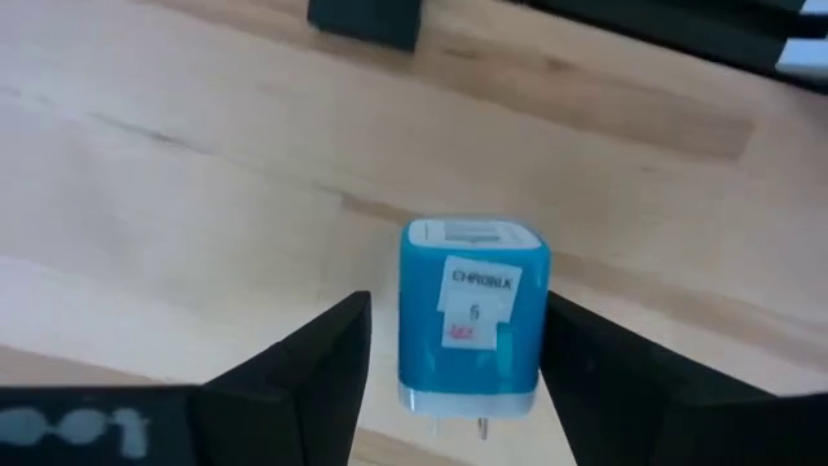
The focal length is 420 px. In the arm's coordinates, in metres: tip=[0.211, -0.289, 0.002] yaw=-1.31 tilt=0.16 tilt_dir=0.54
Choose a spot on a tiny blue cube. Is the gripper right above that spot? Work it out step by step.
Tiny blue cube: at (472, 317)
Spot straight below the gripper: (456, 310)
Offset right in the picture ≈ 0.003 m
Offset up in the picture ≈ 0.007 m
Picture right, in the arm's axes = (cos(yaw), sin(yaw)) = (cos(-1.31), sin(-1.31)) = (0.258, -0.966)
Picture up, in the arm's axes = (-sin(yaw), cos(yaw)) = (0.966, 0.258)
Move = offset right · picture right + offset up · picture up = 0.003 · (0.258, -0.966) + 0.007 · (0.966, 0.258) = (0.008, -0.001) m
Target = tip + move = (0.211, -0.289) + (0.008, -0.001) = (0.219, -0.290) m
Distance to move = √(0.008² + (-0.001)²) = 0.008 m
Lined up (within 0.02 m)? 0.008 < 0.02, so yes
